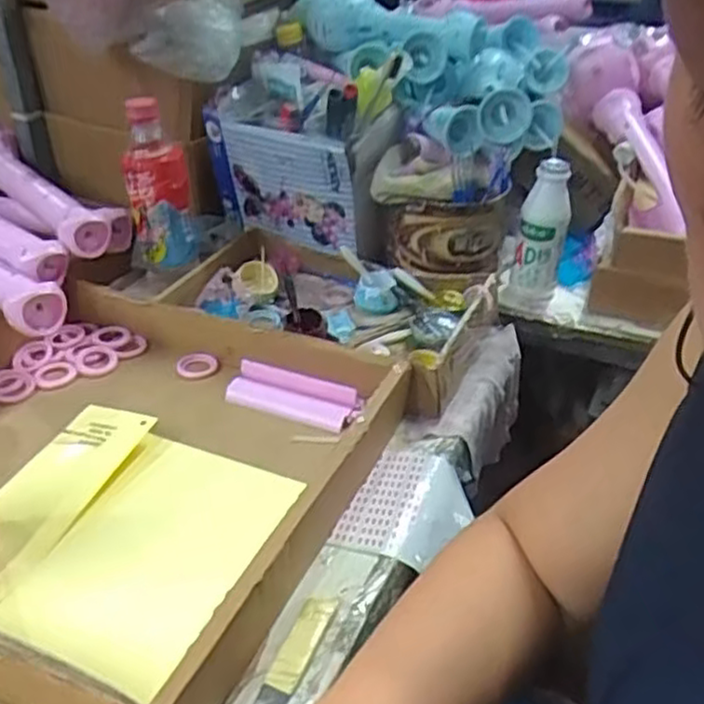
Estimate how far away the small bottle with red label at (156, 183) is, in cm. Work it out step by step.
Opposite edges: (147, 96), (168, 271)
Physical size ≈ 17.6 cm
Size in the image = √((168 - 147)² + (271 - 96)²) = 176 px
Focal length ≈ 740 px
Distance from the camera = focal length · physical size / size in the image = 740 · 17.6 / 176 = 74.0 cm
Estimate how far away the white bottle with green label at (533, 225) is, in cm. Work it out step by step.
Opposite edges: (561, 158), (523, 311)
Physical size ≈ 16.5 cm
Size in the image = √((561 - 523)² + (311 - 158)²) = 158 px
Distance from the camera = focal length · physical size / size in the image = 740 · 16.5 / 158 = 77.3 cm
